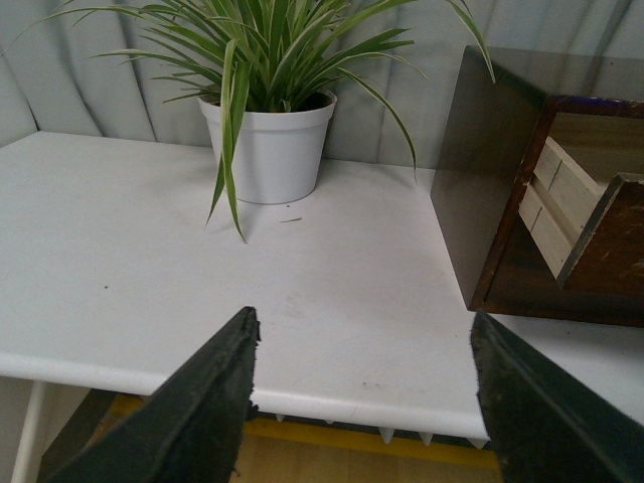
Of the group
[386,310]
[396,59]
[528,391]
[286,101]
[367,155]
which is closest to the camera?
[528,391]

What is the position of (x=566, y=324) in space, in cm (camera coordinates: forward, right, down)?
(38.9, 23.9, 7.5)

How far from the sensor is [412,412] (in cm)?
31.0

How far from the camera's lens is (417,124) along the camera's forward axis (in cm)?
64.4

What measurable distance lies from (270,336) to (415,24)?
0.471m

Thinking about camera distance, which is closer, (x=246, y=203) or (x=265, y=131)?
(x=265, y=131)

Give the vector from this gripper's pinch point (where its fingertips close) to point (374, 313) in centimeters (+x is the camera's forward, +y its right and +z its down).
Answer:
(29.6, 4.4, 4.4)

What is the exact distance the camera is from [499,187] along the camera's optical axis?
355mm

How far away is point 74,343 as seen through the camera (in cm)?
34.9

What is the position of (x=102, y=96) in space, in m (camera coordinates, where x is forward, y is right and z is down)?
(0.681, -0.376, -0.259)

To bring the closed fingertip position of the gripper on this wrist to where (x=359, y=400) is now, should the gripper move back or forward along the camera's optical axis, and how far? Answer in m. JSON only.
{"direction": "forward", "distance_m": 0.213}

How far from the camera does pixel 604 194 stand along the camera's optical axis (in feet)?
0.753

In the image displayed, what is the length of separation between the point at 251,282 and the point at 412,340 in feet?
0.576

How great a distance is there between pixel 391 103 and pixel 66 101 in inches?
22.03

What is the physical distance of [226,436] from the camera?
83mm

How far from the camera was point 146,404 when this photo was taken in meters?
0.067

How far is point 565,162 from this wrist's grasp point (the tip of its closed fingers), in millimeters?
250

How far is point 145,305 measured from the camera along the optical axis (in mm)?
391

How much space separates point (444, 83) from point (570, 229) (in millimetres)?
411

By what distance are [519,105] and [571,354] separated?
225 millimetres

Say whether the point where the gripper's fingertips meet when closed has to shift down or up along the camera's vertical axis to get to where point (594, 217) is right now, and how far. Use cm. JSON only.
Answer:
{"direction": "up", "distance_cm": 3.9}

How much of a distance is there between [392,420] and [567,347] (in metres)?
0.183

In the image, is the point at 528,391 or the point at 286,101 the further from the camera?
the point at 286,101

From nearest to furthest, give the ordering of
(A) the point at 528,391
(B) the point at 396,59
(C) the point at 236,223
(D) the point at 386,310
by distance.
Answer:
(A) the point at 528,391
(D) the point at 386,310
(C) the point at 236,223
(B) the point at 396,59

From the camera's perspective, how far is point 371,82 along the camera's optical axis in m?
0.610

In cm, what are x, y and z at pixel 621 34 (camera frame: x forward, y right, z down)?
(54.2, 40.7, -28.9)

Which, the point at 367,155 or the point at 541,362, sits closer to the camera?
the point at 541,362
